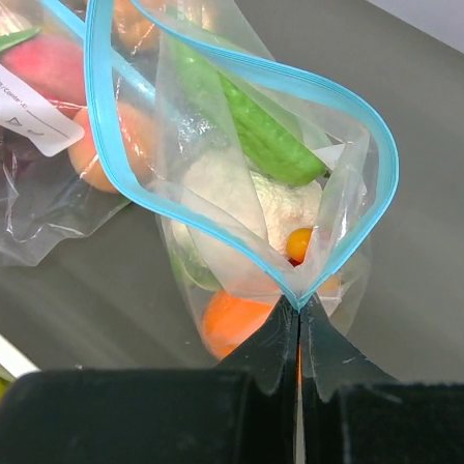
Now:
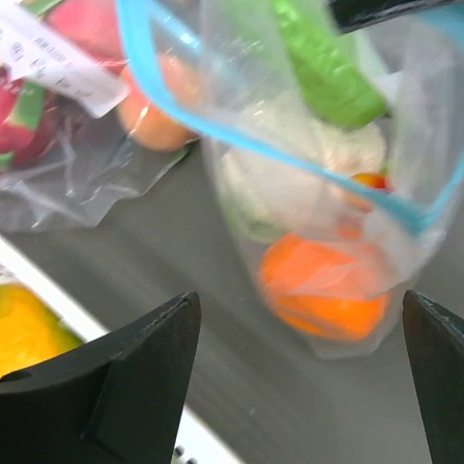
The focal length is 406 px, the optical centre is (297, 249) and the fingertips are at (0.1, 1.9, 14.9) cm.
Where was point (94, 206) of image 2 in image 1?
[35, 245]
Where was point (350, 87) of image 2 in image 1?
[293, 152]
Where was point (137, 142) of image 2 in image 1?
[87, 183]
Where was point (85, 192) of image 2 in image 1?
[26, 230]
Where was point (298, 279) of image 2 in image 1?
[235, 331]
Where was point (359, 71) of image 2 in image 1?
[301, 140]
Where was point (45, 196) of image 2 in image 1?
out of view
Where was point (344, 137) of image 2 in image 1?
[288, 192]
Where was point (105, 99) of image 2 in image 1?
[57, 140]
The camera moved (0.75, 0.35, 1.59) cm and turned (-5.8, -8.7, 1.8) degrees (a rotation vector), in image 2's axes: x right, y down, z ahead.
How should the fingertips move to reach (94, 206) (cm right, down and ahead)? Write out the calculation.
In image 1: (35, 245)
Lens distortion: small
Corrected for the turn = (35, 245) rotated by (5.8, 8.7, -1.8) degrees = (113, 212)
Parallax in x = 113 - 94 = 19 px
Pixels from centre = 113 - 297 = -184 px
Depth = (focal length * move right - pixels from centre * move ahead) / parallax = (406 * 0.75 - (-184) * 1.59) / 19 = (304.5 - (-292.56)) / 19 = 597.06 / 19 = 31.4 cm
Right of the camera = (x - centre x) * depth / focal length = (94 - 297) * 31.4 / 406 = -15.7 cm
Down from the camera = (y - centre y) * depth / focal length = (206 - 249) * 31.4 / 406 = -3.3 cm
From the fingertips = (right, down, depth) - fingertips = (-15.7, -3.3, 31.4) - (0.1, 1.9, 14.9) = (-15.8, -5.2, 16.5) cm
Is that point where the fingertips would close? no
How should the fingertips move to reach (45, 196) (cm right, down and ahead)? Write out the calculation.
In image 1: out of view, so can't triangulate
Depth by eye ~ 30.7 cm
Right of the camera ~ -19.3 cm
Down from the camera ~ -4.1 cm
From the fingertips = (right, down, depth) - fingertips = (-19.3, -4.1, 30.7) - (0.1, 1.9, 14.9) = (-19.4, -6.0, 15.8) cm
Is that point where the fingertips would close? no
